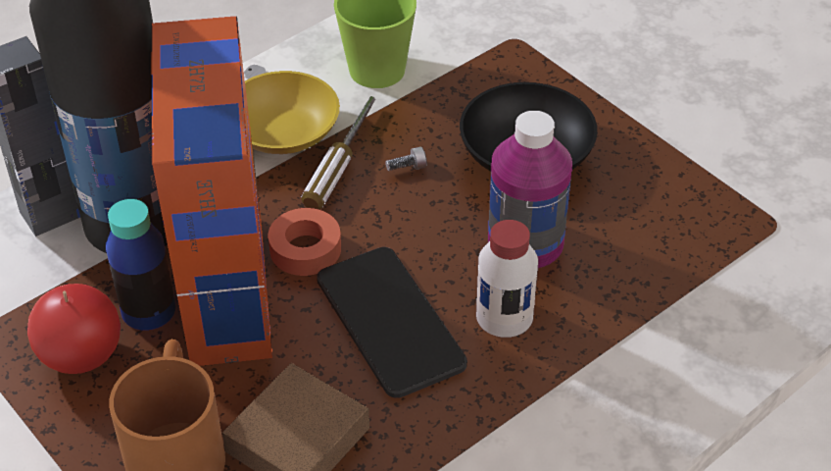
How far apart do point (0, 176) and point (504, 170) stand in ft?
5.598

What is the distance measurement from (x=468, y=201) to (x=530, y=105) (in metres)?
0.126

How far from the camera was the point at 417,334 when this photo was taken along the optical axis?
3.674 feet

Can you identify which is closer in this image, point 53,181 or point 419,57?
point 53,181

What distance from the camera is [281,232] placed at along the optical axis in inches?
46.57

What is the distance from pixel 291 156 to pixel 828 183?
479 mm

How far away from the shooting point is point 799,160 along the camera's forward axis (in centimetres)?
127.2

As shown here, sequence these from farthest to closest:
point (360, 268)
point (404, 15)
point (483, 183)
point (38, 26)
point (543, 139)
point (404, 15) → point (483, 183) → point (360, 268) → point (543, 139) → point (38, 26)

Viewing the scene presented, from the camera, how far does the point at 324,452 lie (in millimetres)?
1020

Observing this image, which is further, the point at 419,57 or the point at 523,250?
the point at 419,57

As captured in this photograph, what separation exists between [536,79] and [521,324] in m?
0.316

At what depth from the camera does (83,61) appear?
3.403 ft

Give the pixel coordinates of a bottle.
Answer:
(139, 267)

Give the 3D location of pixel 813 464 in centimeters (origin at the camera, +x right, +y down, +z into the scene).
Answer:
(61.0, 35.0, 216.1)

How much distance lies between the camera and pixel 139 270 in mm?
1084

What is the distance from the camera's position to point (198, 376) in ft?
3.319

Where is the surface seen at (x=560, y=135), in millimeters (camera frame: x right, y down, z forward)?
(132, -91, 1285)

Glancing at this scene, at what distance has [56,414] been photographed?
1077 mm
